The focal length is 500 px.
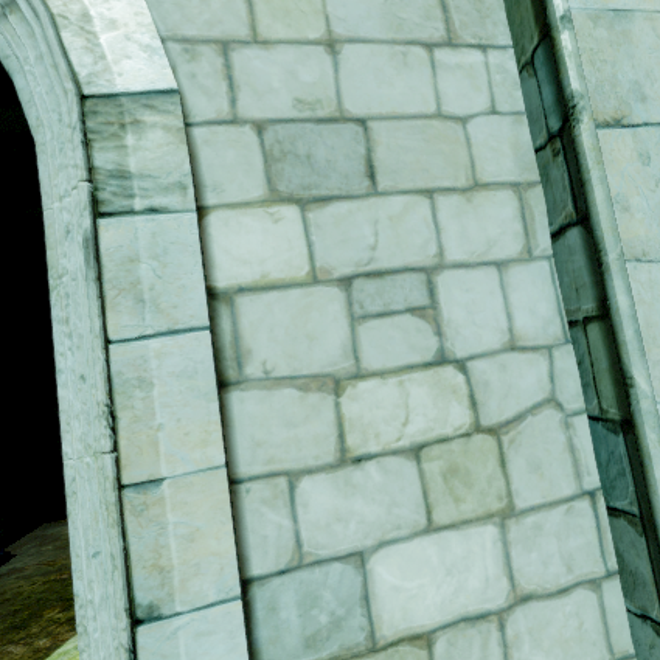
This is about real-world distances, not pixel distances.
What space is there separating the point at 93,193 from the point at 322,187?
796mm

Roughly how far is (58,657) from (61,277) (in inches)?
183

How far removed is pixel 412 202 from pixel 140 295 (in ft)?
3.54

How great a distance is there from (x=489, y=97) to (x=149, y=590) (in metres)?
2.29

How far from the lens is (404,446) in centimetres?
190

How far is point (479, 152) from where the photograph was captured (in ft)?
6.75

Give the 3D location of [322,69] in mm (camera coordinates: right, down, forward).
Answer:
(-23, -1080, 2010)

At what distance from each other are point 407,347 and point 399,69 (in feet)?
3.91

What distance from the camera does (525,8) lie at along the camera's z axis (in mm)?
1991

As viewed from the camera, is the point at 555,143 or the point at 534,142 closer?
the point at 555,143

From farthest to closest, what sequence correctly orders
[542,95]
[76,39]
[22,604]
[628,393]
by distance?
[22,604], [542,95], [76,39], [628,393]

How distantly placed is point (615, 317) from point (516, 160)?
2.72 ft

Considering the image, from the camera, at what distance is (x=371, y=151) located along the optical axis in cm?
201

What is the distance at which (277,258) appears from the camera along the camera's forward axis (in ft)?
6.28

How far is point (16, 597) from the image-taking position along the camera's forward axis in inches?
274

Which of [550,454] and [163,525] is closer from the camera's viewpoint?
[163,525]

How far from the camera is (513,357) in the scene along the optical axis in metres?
1.99

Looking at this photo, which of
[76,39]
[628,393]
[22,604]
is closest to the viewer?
[628,393]

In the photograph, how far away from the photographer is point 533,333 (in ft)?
6.58

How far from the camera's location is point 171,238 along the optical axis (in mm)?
1798

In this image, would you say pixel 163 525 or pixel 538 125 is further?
pixel 538 125

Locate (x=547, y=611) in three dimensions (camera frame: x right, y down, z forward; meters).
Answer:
(0.85, 1.09, 1.90)

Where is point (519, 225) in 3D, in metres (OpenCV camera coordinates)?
(0.83, -0.45, 2.04)
